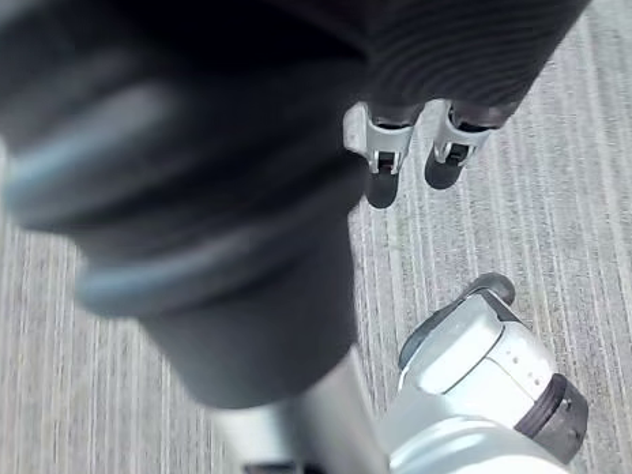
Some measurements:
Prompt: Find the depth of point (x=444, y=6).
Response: 65 millimeters

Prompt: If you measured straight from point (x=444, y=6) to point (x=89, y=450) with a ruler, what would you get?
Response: 753 millimeters

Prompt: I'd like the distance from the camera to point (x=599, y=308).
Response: 533 millimeters

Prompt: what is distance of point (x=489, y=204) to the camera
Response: 565 millimeters

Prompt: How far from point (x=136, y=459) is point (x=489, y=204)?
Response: 630 millimeters

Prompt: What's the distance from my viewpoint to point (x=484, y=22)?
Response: 69 millimeters

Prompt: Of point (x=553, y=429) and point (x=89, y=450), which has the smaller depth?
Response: point (x=553, y=429)

